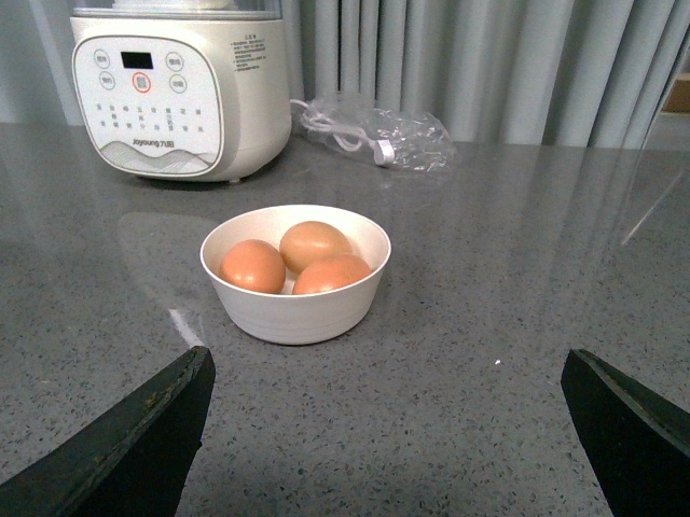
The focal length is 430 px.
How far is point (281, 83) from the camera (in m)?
0.504
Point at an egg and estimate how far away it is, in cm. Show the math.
Location: (252, 266)
Edge pixels: (225, 257), (284, 272)
Apparent span = √((284 - 225)² + (272 - 257)²) = 61 px
Actual span ≈ 3.8 cm
Depth = focal length × actual span / apparent span = 430 × 3.8 / 61 = 26.8 cm
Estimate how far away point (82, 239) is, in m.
0.371
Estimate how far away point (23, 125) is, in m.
0.705
